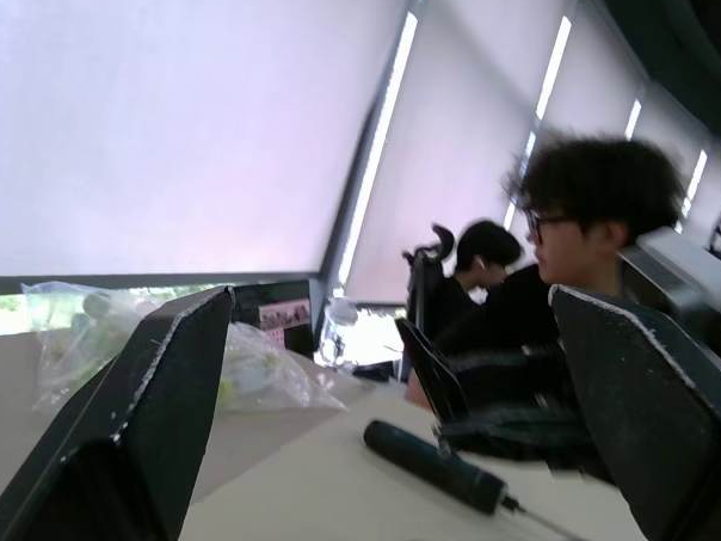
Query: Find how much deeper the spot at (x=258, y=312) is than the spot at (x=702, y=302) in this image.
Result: 872 mm
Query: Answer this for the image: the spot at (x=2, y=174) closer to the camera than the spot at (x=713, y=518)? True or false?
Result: False
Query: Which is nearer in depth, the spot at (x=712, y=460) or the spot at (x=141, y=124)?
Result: The spot at (x=712, y=460)
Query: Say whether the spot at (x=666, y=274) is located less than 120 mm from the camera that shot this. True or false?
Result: False
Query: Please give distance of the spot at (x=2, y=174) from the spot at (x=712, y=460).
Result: 897 mm
